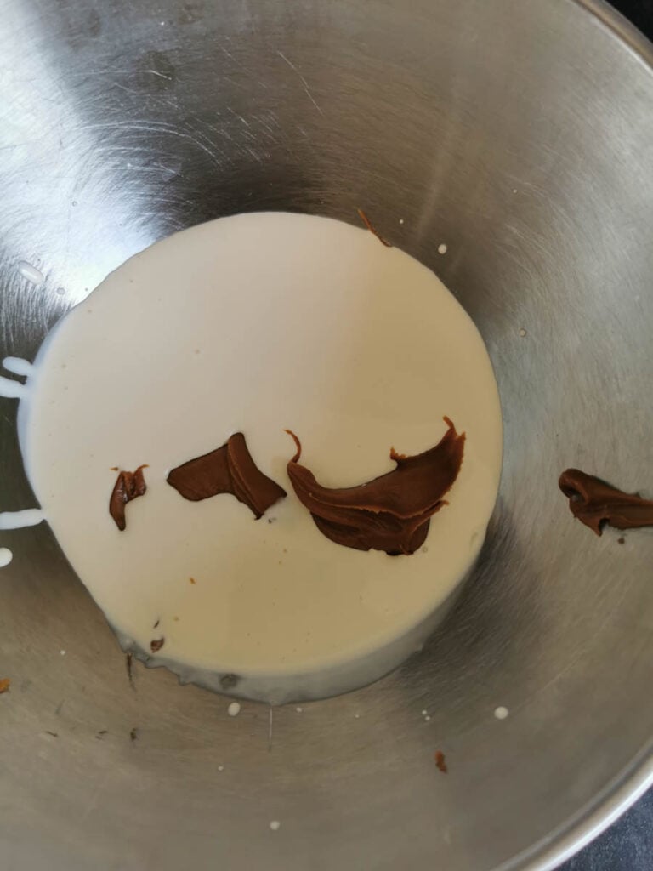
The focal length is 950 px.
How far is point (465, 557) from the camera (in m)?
0.29
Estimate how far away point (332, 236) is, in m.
0.32
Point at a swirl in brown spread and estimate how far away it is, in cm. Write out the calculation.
Pixel: (384, 499)
Opposite edges: (313, 518), (456, 478)
Apparent size = √((456 - 313)² + (518 - 478)²) = 148 px
Real size ≈ 4.5 cm
Depth = focal length × real size / apparent size = 950 × 4.5 / 148 = 28.9 cm
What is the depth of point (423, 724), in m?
0.28
